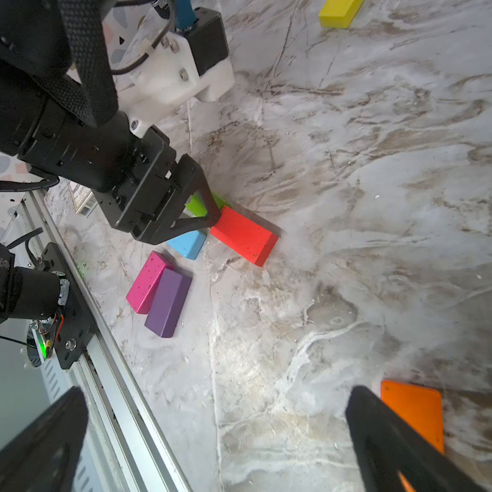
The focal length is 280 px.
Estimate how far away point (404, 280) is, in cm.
18.5
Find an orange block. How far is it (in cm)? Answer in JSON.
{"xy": [417, 402], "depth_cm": 15.5}
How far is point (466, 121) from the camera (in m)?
0.189
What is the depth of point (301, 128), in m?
0.259
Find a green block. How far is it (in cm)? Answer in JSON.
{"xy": [195, 212], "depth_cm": 26.8}
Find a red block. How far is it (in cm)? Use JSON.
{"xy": [253, 241], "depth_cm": 23.9}
